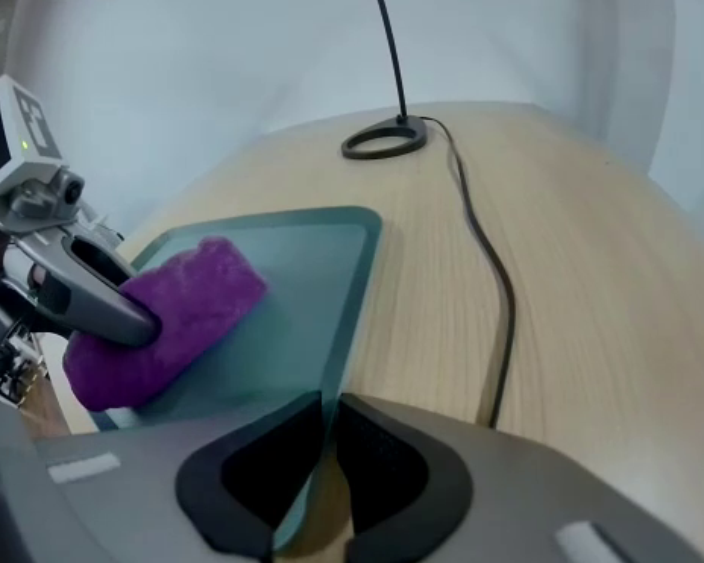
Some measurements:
### Compute the depth of pixel column 499, row 352 in camera coordinates. Answer in m. Roughly is fine.
0.11m

### How far would I have to move to get from pixel column 290, row 123 to the cloth near column 178, row 304 in a straight line? Answer in m. Roughly is fine.
0.83m

### Estimate the distance that separates pixel column 434, row 179 and pixel column 188, row 178. Answer in m. Roughly is fine.
1.17m

### Tell me how far into the scene the cloth near column 178, row 304 sits, measured from the camera. Answer in m. Roughly is fine.
0.12m

### So how far is pixel column 229, row 296 from pixel column 326, row 202? Answer in m. Roughly is fine.
0.16m

### Distance from camera to pixel column 326, row 202 minus distance to pixel column 229, row 296: what is it? Answer in m. Roughly is fine.
0.11m

### Which is the closer of the two, pixel column 290, row 123 or pixel column 434, row 179?
pixel column 434, row 179

